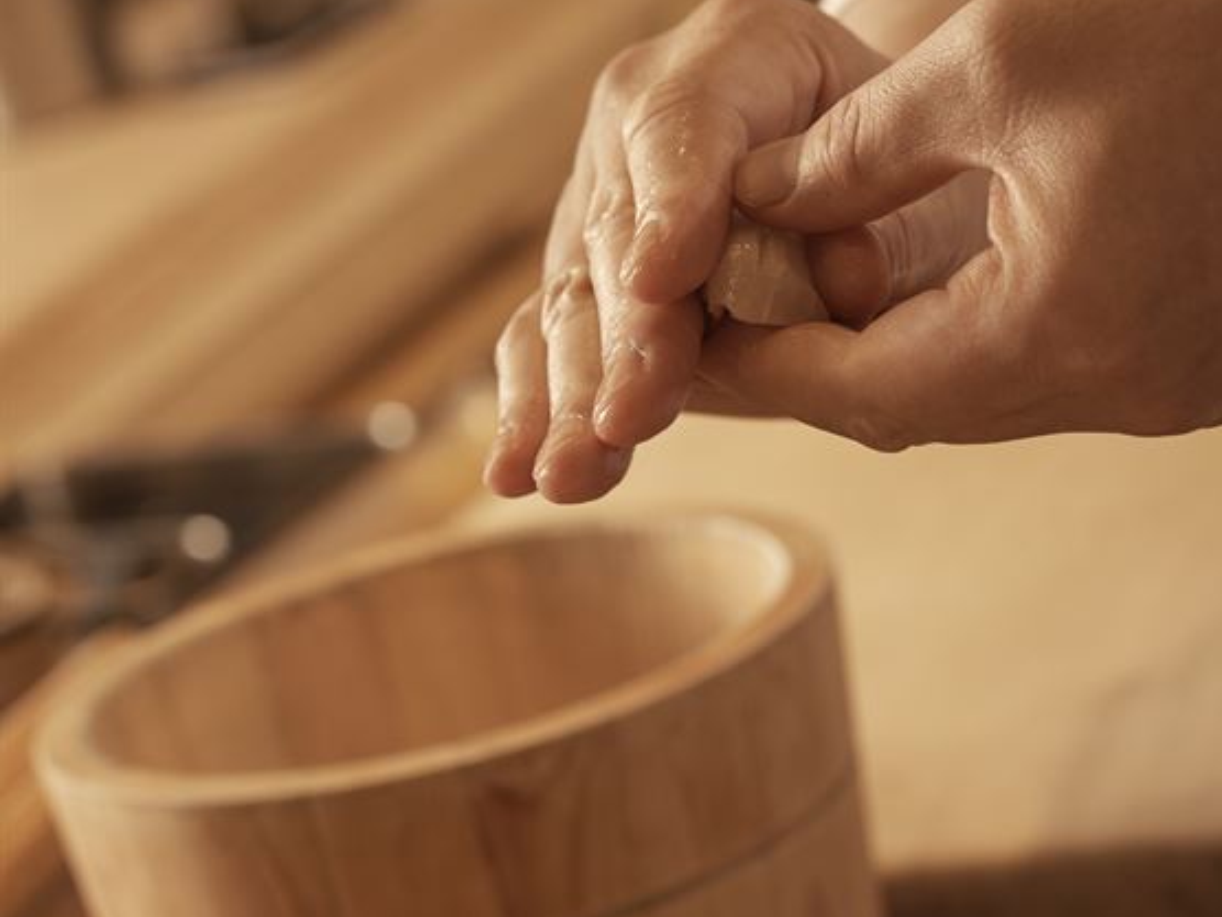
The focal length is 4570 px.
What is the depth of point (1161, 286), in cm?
100.0
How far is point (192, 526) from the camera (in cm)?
181.0
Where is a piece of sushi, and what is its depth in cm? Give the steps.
Pixel: (763, 278)
Edge pixels: (721, 253), (827, 317)
Apparent span = sqrt((827 - 721)^2 + (317 - 253)^2) = 124 px
True span: about 2.9 cm
Depth = focal length * true span / apparent span = 4570 * 2.9 / 124 = 106.9 cm
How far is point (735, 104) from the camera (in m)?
1.132
